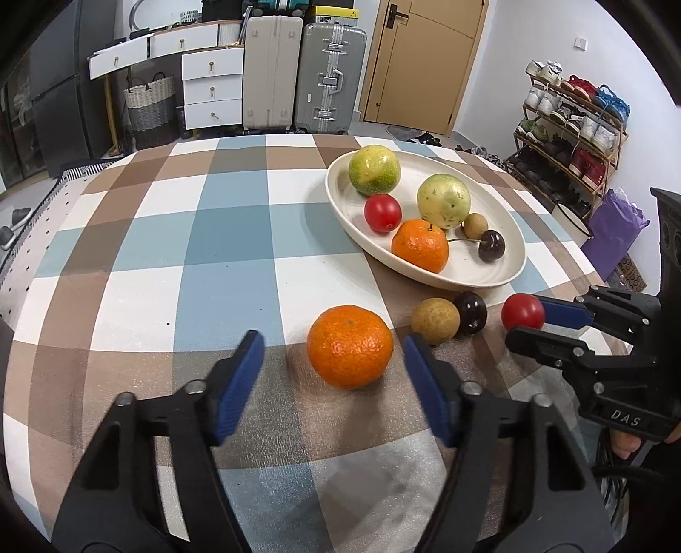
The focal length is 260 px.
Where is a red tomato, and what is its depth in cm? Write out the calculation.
Position in the image: (381, 210)
Opposite edges: (366, 221), (398, 204)
Apparent span = sqrt((398 - 366)**2 + (221 - 204)**2) = 36 px
Actual span ~ 3.2 cm
Distance from the camera = focal length * actual span / apparent span = 260 * 3.2 / 36 = 23.1 cm
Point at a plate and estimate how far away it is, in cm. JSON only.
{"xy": [464, 269], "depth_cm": 22.6}
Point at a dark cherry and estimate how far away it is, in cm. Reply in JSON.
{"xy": [471, 306], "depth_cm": 16.7}
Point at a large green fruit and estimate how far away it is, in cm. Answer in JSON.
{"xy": [374, 169], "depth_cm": 24.1}
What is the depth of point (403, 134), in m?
2.09
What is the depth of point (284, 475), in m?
0.10
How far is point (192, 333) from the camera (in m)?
0.15
